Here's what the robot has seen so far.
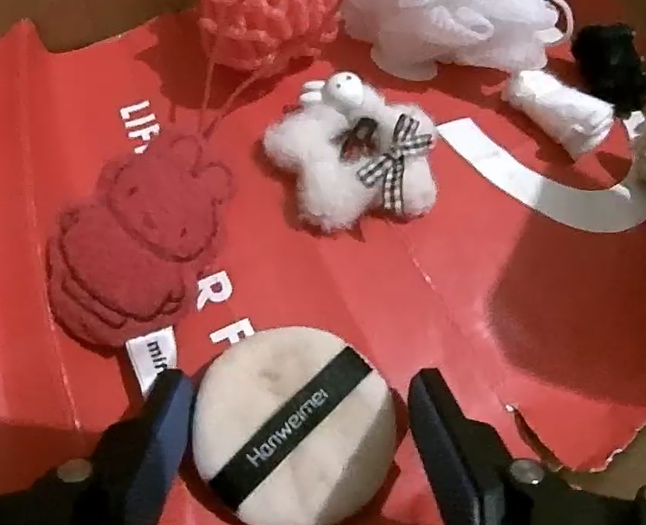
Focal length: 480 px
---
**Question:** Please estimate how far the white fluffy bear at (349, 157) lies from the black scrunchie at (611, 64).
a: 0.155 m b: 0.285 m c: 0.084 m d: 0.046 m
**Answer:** a

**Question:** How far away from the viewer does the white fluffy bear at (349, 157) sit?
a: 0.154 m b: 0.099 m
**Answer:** a

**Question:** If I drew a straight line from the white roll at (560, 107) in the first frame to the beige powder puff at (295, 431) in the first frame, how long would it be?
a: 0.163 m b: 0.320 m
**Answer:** a

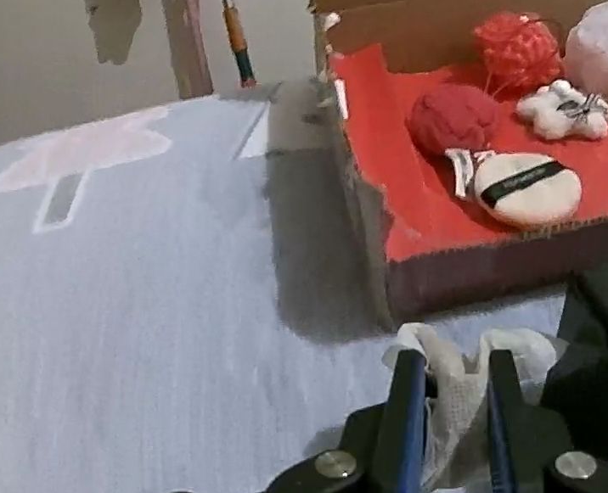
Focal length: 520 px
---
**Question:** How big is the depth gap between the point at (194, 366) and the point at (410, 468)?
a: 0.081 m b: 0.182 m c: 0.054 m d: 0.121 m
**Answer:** d

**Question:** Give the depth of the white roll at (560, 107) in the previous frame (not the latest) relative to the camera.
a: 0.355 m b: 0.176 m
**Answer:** b

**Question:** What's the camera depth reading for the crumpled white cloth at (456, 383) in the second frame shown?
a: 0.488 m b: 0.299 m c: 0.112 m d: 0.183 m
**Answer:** c

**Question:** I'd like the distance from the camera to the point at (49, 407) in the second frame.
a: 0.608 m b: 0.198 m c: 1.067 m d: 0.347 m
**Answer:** b

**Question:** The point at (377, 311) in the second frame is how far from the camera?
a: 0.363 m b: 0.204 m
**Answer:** b

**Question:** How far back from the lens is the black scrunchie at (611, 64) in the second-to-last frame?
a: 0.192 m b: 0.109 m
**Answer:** a

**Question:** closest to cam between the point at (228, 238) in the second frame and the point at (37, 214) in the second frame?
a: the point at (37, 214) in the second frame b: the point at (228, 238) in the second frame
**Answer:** b

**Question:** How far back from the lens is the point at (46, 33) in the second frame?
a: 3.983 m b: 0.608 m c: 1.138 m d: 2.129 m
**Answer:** c

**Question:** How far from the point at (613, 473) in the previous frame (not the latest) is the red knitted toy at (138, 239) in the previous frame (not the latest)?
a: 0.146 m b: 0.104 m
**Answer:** a

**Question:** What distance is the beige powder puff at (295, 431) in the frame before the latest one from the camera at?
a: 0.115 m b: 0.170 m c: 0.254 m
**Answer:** a

